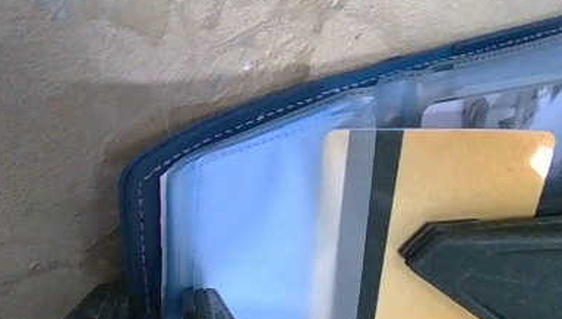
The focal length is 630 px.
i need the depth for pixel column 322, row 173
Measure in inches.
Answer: I'd say 6.2 inches.
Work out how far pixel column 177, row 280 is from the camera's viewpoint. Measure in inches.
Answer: About 5.7 inches.
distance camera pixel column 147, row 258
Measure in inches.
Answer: Approximately 5.5 inches.
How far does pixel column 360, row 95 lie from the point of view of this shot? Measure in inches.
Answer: About 6.1 inches.
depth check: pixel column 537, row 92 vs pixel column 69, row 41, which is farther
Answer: Pixel column 537, row 92 is deeper.
